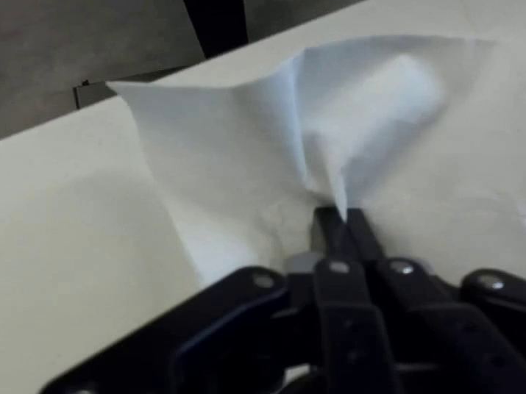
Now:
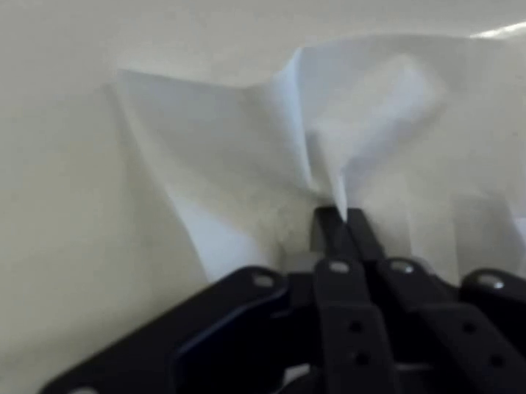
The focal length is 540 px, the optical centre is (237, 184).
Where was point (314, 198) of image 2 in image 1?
moved
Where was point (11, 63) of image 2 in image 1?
hidden
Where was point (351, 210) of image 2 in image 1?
moved
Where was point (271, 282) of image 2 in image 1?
on the gripper
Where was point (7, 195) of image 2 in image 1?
hidden
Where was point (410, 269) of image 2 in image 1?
on the gripper
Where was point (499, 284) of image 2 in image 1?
on the gripper
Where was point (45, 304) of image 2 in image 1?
out of view
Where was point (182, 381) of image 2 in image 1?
on the gripper
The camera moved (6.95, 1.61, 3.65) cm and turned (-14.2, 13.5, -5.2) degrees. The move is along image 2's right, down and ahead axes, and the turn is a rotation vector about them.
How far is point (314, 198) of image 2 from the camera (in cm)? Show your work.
Same point in image 1: it moved, so can't triangulate
Depth ≈ 16.5 cm
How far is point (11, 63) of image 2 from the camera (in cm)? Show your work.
Same point in image 1: hidden, so can't triangulate
Depth ≈ 14.5 cm
